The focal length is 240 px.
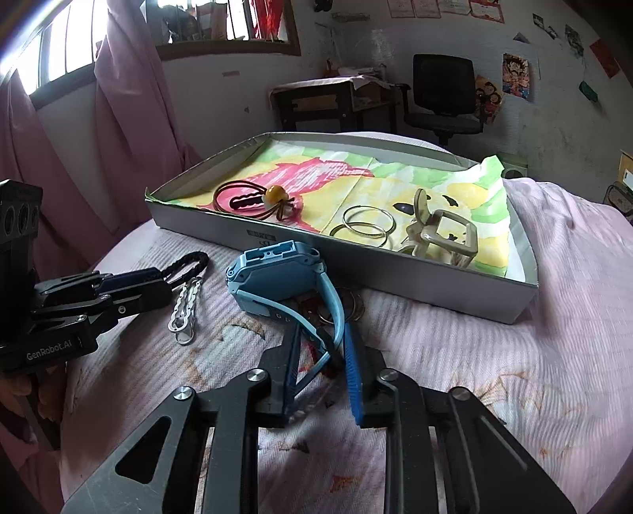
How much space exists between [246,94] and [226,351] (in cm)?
107.3

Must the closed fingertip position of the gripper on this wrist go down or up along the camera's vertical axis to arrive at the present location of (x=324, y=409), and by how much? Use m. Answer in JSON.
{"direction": "down", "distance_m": 0.028}

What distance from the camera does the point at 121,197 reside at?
0.477 meters

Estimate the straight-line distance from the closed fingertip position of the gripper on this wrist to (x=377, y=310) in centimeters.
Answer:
3.9

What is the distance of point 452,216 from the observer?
15.8cm

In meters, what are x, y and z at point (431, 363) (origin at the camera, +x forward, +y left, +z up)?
(0.112, -0.061, -0.052)

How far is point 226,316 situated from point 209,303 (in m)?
0.016

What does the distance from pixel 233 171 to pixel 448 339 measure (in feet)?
1.063

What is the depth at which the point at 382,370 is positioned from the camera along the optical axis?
0.079 metres

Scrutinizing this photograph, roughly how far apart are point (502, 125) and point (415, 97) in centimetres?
78.0

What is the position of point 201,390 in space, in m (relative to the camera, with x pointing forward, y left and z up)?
(0.098, 0.057, -0.061)

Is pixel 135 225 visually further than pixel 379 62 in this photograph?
No

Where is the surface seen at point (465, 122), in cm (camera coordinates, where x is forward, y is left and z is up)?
(110.6, -91.7, 89.5)

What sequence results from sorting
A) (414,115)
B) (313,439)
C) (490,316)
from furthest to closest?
1. (414,115)
2. (490,316)
3. (313,439)

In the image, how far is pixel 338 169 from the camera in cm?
29.4

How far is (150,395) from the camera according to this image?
8.7 centimetres

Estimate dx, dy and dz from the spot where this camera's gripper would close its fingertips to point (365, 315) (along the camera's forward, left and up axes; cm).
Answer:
(1.2, -2.7, 0.7)

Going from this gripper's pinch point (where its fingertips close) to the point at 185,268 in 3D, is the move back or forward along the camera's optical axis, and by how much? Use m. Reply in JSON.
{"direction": "forward", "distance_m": 0.037}

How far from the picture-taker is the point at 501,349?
0.337ft

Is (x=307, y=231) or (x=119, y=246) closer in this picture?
(x=307, y=231)

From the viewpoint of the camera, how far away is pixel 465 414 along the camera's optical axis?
0.054 meters

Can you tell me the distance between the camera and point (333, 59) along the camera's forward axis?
1.217 metres

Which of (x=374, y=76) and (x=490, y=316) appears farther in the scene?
(x=374, y=76)

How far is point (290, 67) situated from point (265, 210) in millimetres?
1283

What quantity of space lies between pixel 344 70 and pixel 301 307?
1.691 meters

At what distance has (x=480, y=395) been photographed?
88 mm

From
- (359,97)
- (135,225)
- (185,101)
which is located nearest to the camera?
(135,225)
